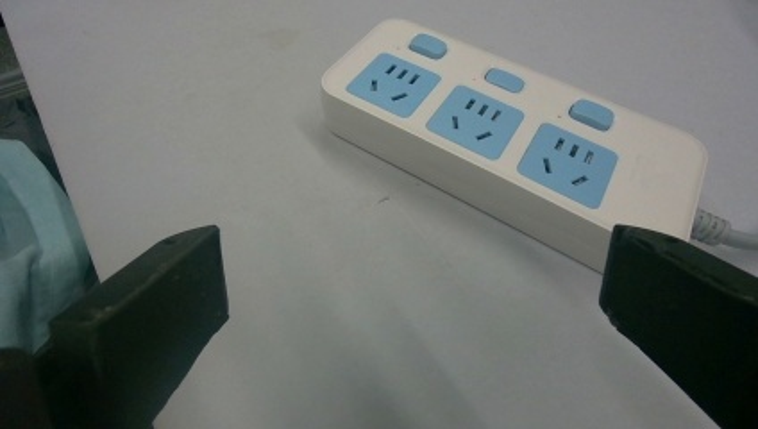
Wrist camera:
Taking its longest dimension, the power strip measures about 0.164 meters.
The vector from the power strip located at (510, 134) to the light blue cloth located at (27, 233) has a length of 0.220 meters.
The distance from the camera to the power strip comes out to 0.165 meters.
